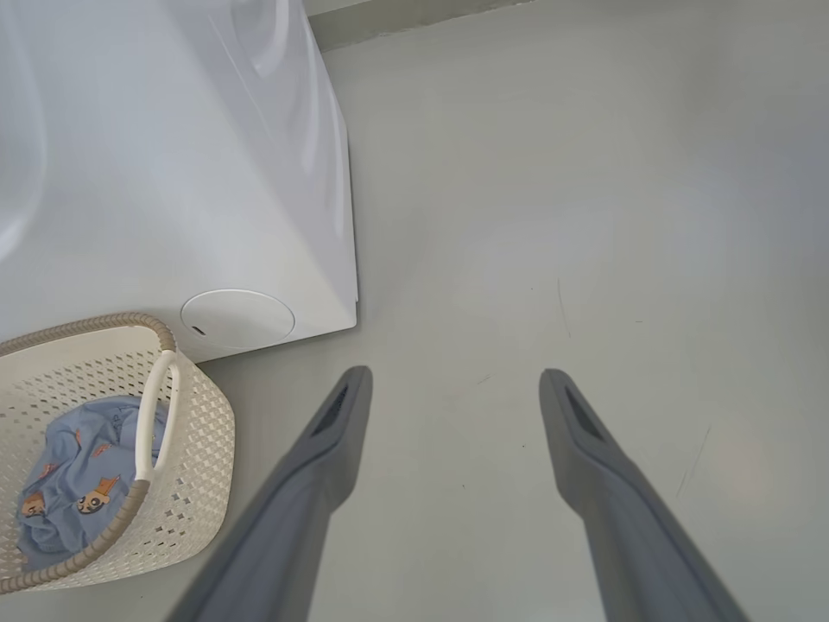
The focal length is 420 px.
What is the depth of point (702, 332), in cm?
42.8
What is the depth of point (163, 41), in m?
0.225
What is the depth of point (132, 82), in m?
0.238
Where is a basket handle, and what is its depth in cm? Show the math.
Location: (167, 359)
Opposite edges: (146, 479), (169, 350)
Size in the image = √((169 - 146)² + (479 - 350)²) = 131 px
Physical size ≈ 10.2 cm
Distance = focal length · physical size / size in the image = 420 · 10.2 / 131 = 32.7 cm
